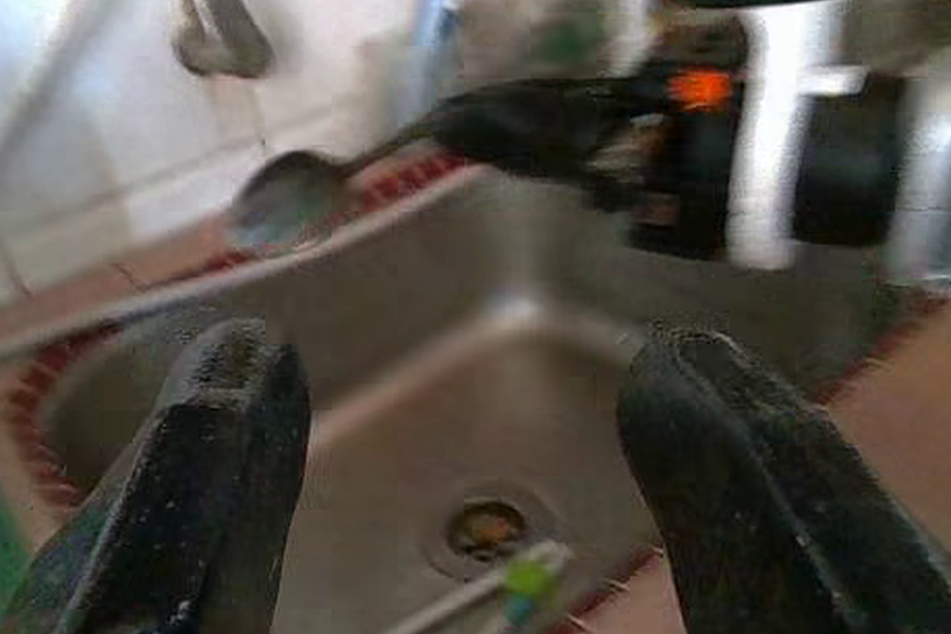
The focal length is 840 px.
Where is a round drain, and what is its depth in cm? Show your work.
Location: (492, 523)
Edge pixels: (426, 556), (537, 499)
Size in pixels = sqrt((537 - 426)^2 + (556 - 499)^2) = 125 px
Real size ≈ 8.0 cm
Depth = focal length * real size / size in pixels = 840 * 8.0 / 125 = 53.8 cm
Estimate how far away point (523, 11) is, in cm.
56.6
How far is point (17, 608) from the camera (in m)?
0.062
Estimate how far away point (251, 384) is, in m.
0.082
